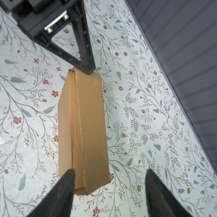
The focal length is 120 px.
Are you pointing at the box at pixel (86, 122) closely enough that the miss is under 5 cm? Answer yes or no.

Yes.

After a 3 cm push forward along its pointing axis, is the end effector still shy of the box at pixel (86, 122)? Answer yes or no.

Yes.

